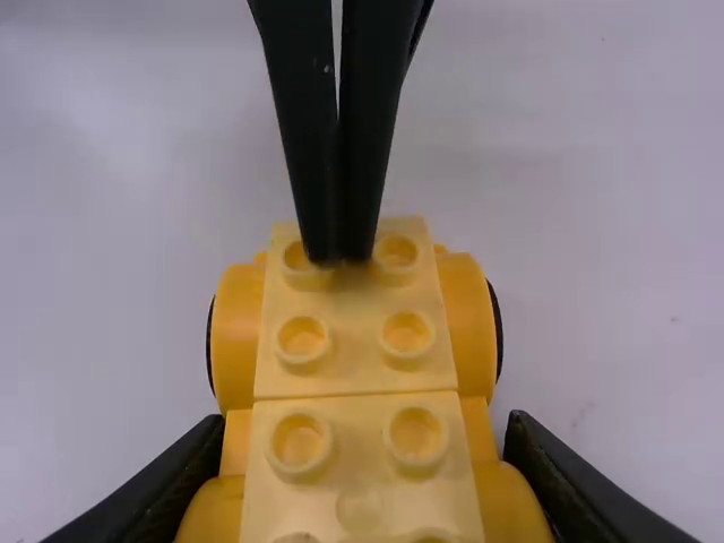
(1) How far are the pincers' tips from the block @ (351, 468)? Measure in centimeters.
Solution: 3.6cm
